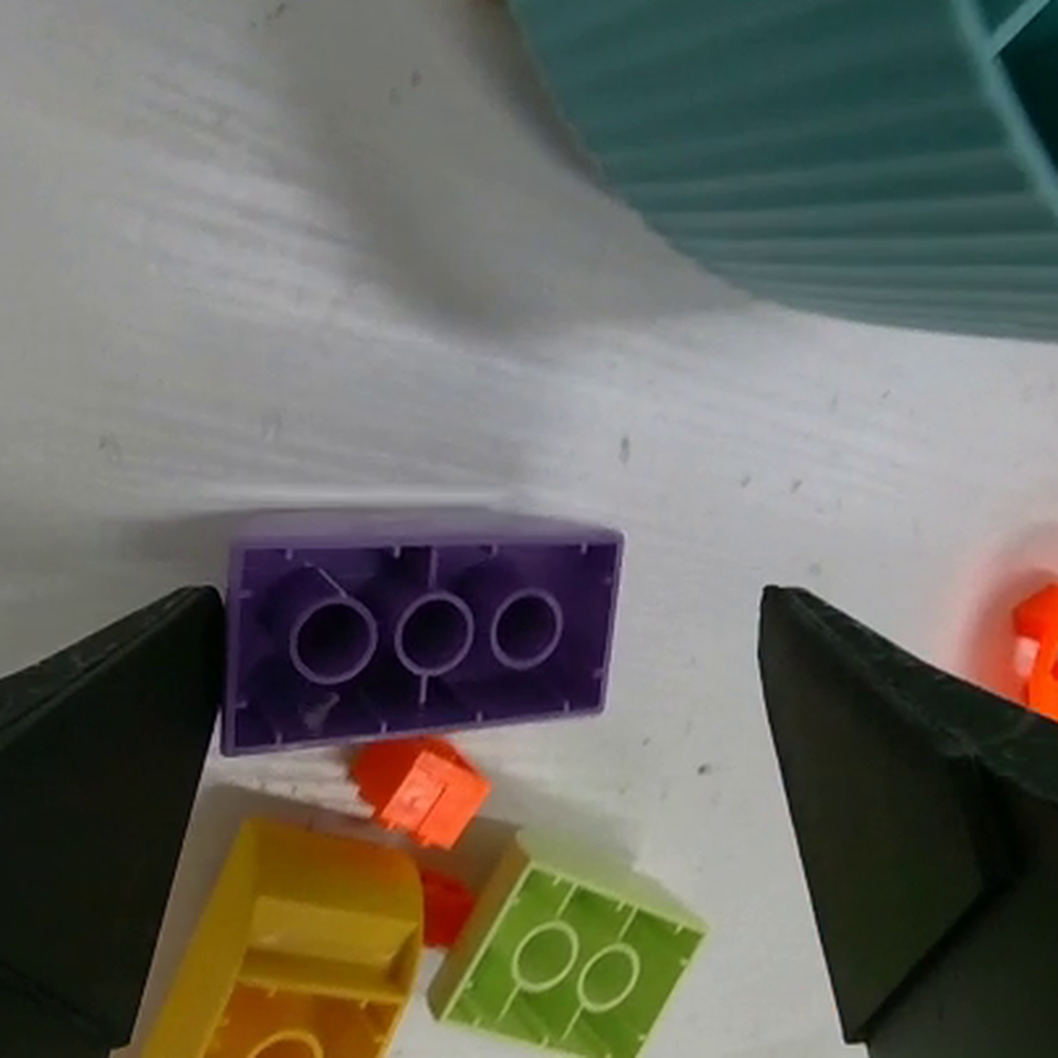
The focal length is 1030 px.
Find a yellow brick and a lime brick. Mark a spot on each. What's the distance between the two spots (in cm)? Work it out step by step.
Yellow brick: at (278, 980), depth ≈ 15.3 cm
Lime brick: at (570, 954), depth ≈ 18.1 cm
Difference in the image plane ≈ 4.6 cm
Depth difference = 18.1 - 15.3 = 2.8 cm
Distance = √(difference in the image plane² + depth difference²) = √(4.6² + 2.8²) = 5.4 cm
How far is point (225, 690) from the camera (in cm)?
14.5
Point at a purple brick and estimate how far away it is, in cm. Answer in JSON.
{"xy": [421, 633], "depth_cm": 15.8}
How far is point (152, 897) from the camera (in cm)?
12.1
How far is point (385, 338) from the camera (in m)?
0.165
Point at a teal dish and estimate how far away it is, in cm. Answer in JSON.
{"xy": [910, 92], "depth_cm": 9.4}
